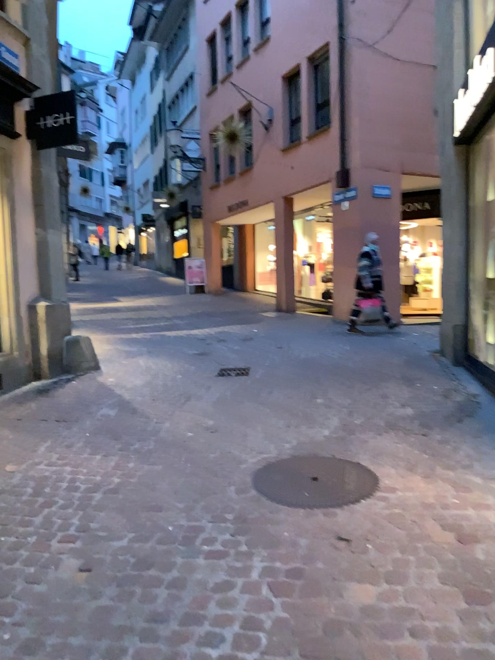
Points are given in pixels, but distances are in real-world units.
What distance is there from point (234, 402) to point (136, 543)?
7.22 ft

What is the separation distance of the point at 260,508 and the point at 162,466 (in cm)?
84

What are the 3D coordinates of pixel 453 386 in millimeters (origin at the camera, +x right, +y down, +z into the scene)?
(1860, 574, 4930)

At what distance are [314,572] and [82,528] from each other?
1.16 meters

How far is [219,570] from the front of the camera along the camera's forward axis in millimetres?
2256

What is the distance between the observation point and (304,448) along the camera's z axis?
11.8ft

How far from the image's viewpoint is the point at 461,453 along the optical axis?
3.34 metres

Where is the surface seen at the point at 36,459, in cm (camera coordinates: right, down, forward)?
(-138, 89, 360)

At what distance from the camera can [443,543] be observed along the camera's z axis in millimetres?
2330

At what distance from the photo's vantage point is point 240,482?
10.2 ft

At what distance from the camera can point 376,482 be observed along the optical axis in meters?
3.00

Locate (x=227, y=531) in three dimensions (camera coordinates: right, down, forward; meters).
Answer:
(-0.09, 0.98, 2.57)

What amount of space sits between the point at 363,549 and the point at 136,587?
0.95 meters

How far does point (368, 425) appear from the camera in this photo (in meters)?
3.97

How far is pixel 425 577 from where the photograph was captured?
2.10 metres

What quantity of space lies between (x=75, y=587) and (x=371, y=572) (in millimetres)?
1177

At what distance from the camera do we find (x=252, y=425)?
409cm
